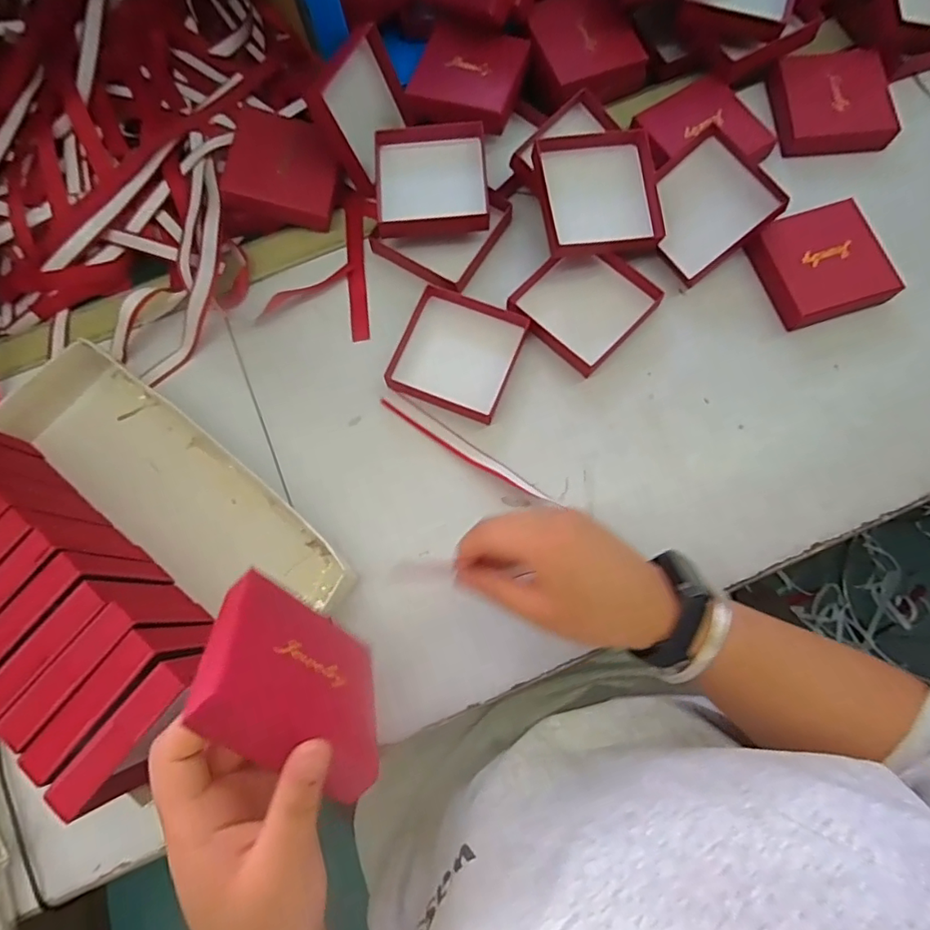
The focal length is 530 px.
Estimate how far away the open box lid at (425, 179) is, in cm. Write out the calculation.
Edges: (432, 125), (432, 236)
Real size ≈ 9.5 cm
Size in pixels = 236 - 125 = 111 px
Distance from the camera = focal length · real size / size in pixels = 530 · 9.5 / 111 = 45.4 cm
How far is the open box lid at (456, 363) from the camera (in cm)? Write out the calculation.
Edges: (403, 333), (511, 372)
Real size ≈ 9.2 cm
Size in pixels = √((511 - 403)² + (372 - 333)²) = 115 px
Distance from the camera = focal length · real size / size in pixels = 530 · 9.2 / 115 = 42.4 cm
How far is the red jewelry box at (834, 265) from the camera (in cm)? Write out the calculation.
Edges: (767, 294), (878, 239)
Real size ≈ 10.4 cm
Size in pixels = √((878 - 767)² + (294 - 239)²) = 124 px
Distance from the camera = focal length · real size / size in pixels = 530 · 10.4 / 124 = 44.5 cm
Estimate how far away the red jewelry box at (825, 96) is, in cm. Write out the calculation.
Edges: (769, 102), (893, 102)
Real size ≈ 11.2 cm
Size in pixels = 893 - 769 = 124 px
Distance from the camera = focal length · real size / size in pixels = 530 · 11.2 / 124 = 47.9 cm
